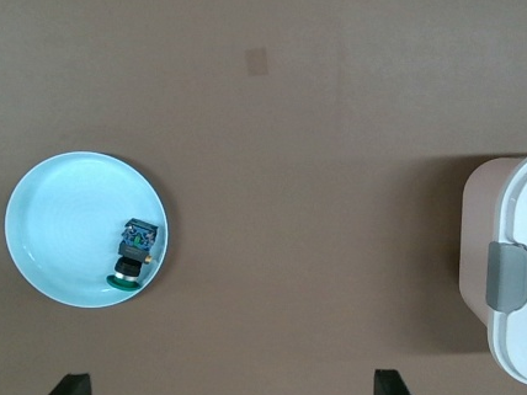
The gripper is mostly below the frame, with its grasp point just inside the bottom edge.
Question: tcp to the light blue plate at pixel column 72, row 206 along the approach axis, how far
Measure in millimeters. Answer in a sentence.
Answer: In the pointing direction, the distance still to close between the jaws and the light blue plate at pixel column 72, row 206 is 393 mm.

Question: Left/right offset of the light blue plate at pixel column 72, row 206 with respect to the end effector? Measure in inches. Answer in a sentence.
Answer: The left-right offset of the light blue plate at pixel column 72, row 206 with respect to the end effector is 8.5 in left.

